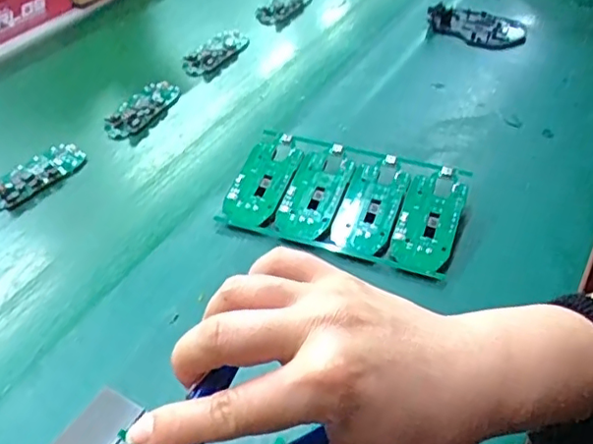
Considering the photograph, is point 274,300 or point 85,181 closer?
point 274,300

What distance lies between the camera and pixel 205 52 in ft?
2.193

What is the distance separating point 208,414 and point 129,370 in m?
0.190

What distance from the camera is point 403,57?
2.182 feet

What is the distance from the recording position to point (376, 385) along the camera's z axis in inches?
8.16

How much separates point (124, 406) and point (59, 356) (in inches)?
2.92

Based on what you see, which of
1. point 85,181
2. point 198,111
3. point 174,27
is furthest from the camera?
point 174,27

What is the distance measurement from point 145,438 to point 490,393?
13.4cm

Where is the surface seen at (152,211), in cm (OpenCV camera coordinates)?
(-12.6, -0.9, 51.2)

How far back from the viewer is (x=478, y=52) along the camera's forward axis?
651 millimetres

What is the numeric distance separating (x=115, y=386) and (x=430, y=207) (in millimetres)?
269

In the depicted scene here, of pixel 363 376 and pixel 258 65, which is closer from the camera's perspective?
pixel 363 376

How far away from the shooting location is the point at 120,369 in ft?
1.274

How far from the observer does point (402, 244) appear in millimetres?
449

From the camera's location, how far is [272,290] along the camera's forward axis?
0.767ft

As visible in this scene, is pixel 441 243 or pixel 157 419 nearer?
pixel 157 419

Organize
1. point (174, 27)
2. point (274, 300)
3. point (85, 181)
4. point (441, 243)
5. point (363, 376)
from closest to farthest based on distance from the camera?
point (363, 376) < point (274, 300) < point (441, 243) < point (85, 181) < point (174, 27)

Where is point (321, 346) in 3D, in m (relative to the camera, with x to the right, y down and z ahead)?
(0.009, 0.045, 0.210)

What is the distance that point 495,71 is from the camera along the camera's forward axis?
2.067ft

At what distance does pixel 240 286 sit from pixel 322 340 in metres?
0.044

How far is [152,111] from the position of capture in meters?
0.602

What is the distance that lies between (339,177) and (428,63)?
0.818 feet

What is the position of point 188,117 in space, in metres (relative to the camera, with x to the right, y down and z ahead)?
(-0.112, -0.109, 0.606)
